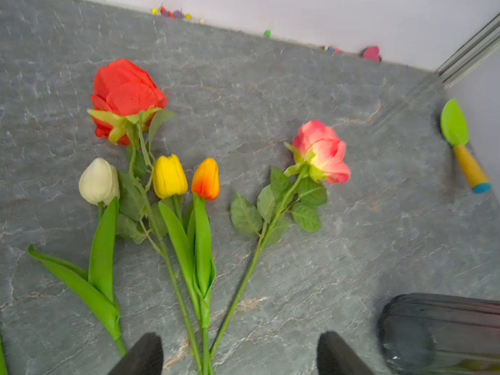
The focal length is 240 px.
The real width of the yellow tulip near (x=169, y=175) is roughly 33 millimeters.
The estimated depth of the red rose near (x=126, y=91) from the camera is 259 millimeters.
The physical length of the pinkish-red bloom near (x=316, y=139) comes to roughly 88 millimeters.
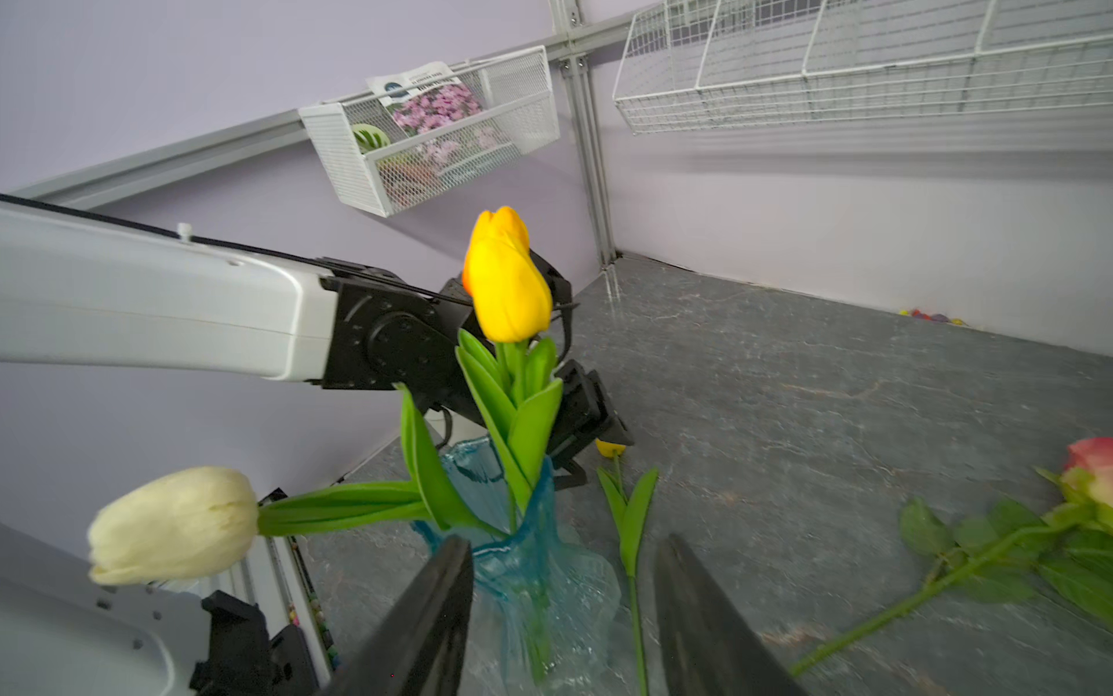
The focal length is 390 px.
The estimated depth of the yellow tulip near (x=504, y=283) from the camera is 160 millimeters.
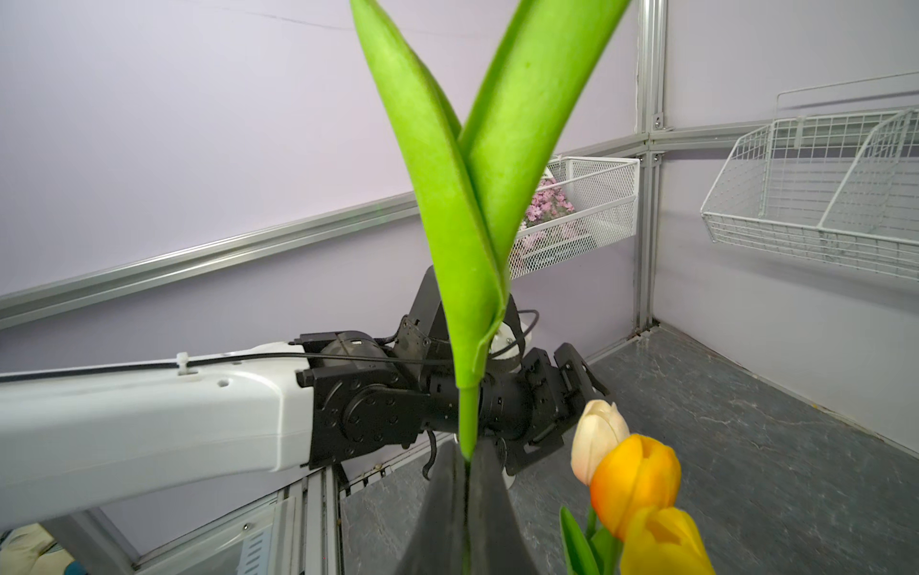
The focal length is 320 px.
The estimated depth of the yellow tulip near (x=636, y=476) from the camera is 136 millimeters.
